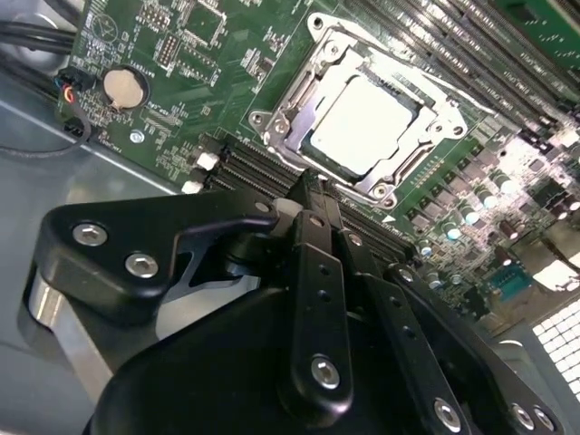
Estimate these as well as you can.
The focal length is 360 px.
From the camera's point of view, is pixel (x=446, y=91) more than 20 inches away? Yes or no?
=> no
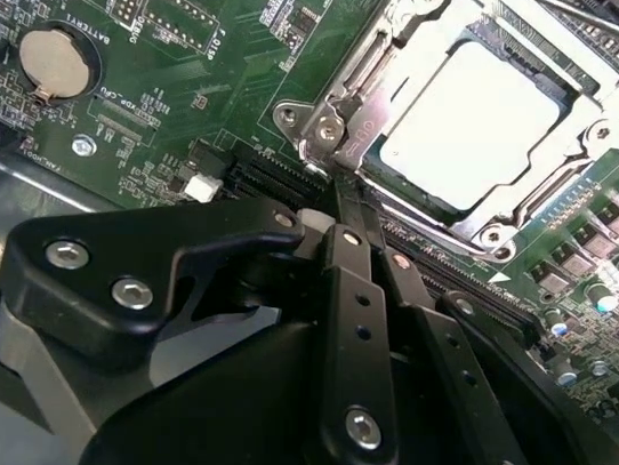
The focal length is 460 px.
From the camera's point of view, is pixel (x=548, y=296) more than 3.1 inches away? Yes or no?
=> yes
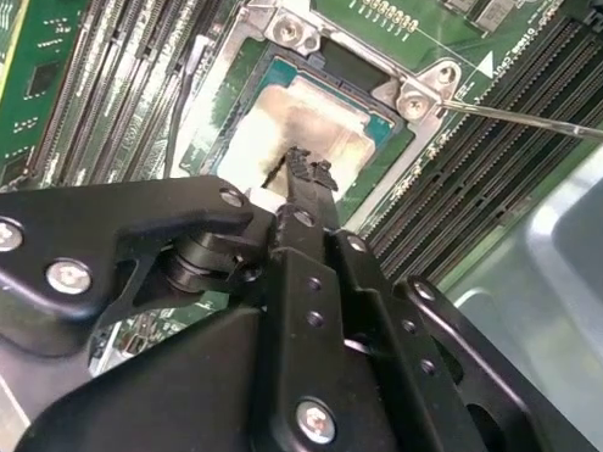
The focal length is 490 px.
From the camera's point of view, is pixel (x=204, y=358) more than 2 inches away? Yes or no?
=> yes
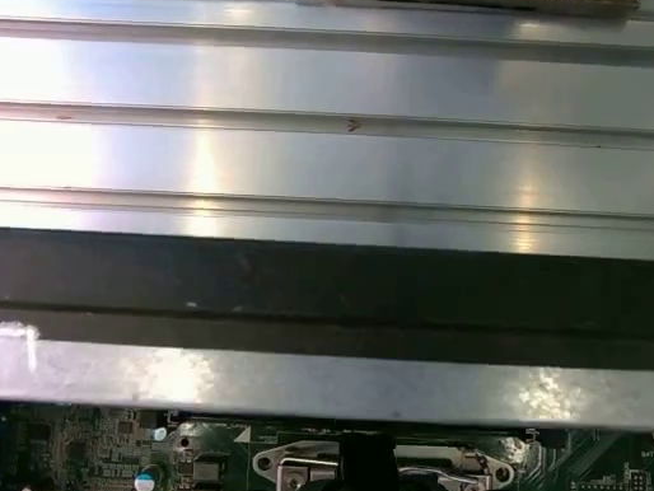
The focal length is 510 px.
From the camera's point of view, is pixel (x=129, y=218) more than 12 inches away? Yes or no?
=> no
